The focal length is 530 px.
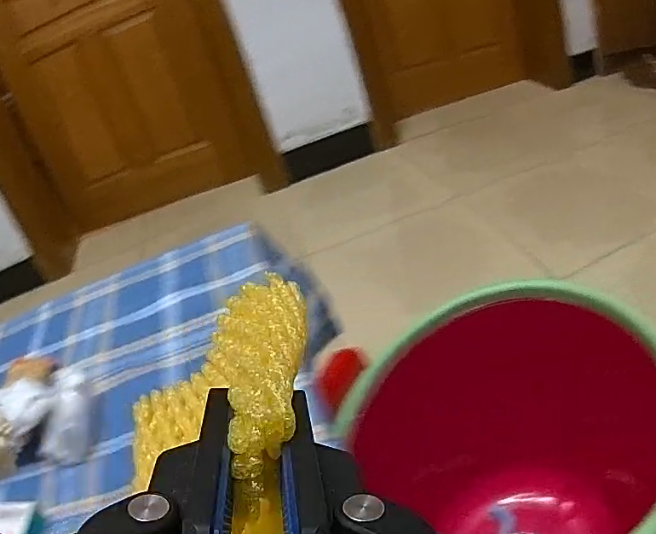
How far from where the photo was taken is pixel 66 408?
0.33 metres

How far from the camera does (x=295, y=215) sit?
5.615 ft

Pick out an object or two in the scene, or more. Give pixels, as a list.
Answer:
- yellow foam fruit net [259, 366]

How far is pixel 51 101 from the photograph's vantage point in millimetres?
1740

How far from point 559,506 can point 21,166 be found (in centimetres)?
191.8

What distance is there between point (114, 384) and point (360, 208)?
1.31 m

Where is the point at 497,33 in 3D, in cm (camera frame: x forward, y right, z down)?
(207.3, 76.9, -100.8)

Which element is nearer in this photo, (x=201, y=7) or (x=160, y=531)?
(x=160, y=531)

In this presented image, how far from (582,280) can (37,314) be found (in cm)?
109.7

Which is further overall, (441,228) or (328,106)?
(328,106)

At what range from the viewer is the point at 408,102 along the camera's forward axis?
82.71 inches

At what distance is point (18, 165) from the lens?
1.65 meters

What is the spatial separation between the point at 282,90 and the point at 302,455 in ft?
5.79

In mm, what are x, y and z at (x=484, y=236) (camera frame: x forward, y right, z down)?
(1361, 417, -79)

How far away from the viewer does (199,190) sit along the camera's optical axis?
2.04 meters

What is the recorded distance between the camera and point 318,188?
182.2 centimetres

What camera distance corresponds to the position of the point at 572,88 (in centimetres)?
200.8
